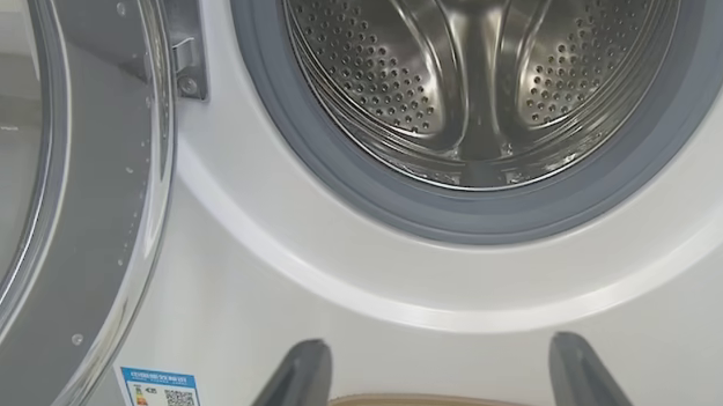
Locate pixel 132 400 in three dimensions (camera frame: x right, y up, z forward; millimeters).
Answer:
(-209, -183, 552)

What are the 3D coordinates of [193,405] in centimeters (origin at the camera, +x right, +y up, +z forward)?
(-15.3, -18.7, 54.3)

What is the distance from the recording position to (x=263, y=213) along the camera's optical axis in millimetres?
439

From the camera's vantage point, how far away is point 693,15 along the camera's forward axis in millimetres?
340

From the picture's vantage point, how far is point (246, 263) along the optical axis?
1.465 feet

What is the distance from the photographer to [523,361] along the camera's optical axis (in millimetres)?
472

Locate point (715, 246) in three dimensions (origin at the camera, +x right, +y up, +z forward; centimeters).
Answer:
(26.0, -3.2, 39.1)

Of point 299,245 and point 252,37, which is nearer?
point 252,37

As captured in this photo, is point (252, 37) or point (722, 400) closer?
point (252, 37)

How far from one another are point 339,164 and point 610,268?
22.4 centimetres

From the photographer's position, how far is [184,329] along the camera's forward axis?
1.615ft

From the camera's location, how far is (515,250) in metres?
0.437

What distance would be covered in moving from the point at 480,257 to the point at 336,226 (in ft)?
0.375

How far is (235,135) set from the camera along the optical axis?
40.8 cm

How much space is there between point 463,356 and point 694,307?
19.3cm

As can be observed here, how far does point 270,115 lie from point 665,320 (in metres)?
0.342

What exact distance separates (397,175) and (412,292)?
0.097 metres

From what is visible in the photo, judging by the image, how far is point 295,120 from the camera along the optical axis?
1.314 ft

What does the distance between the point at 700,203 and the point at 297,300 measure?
314 mm

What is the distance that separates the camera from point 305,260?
1.496ft

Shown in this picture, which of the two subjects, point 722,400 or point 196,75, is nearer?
point 196,75
